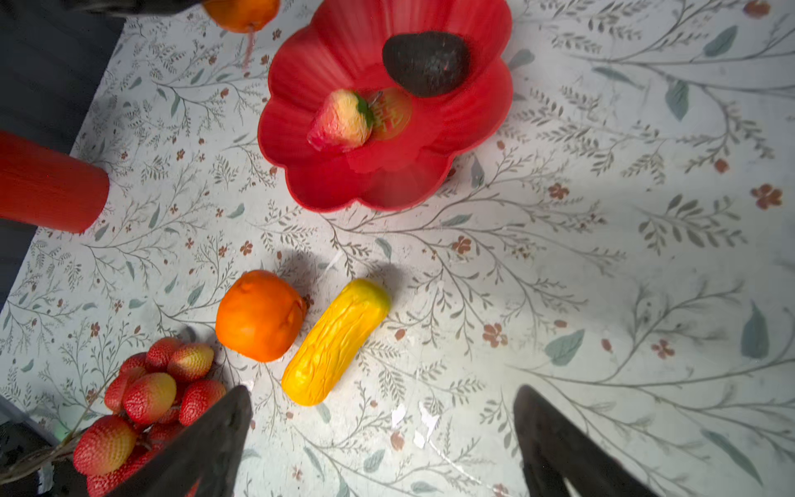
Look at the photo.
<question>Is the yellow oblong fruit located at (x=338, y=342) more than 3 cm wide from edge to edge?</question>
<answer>yes</answer>
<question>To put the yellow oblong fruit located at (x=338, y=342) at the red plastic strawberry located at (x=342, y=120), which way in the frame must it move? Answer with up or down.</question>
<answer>up</answer>
